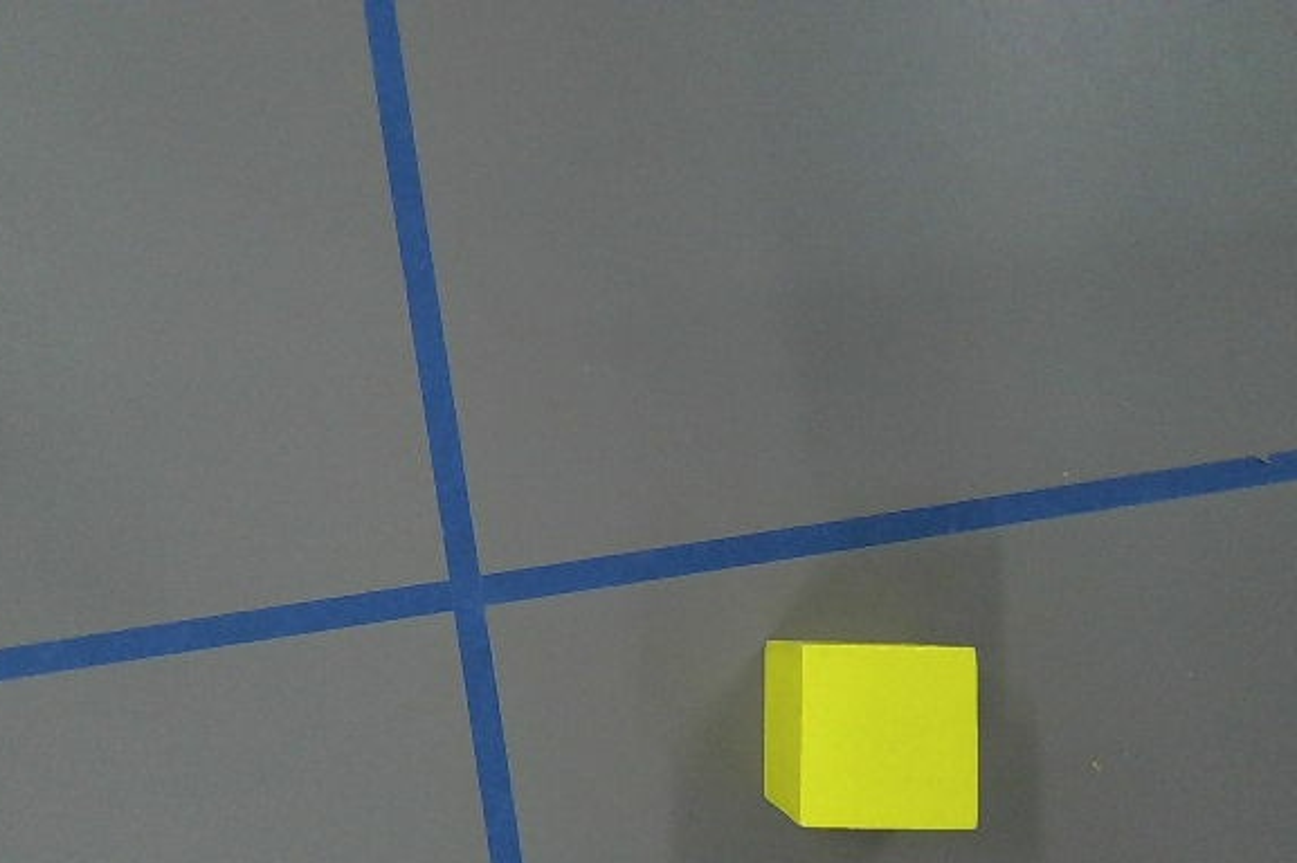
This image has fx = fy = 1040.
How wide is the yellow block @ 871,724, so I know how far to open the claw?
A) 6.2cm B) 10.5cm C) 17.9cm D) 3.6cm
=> A)
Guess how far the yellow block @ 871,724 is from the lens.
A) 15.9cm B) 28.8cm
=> B)
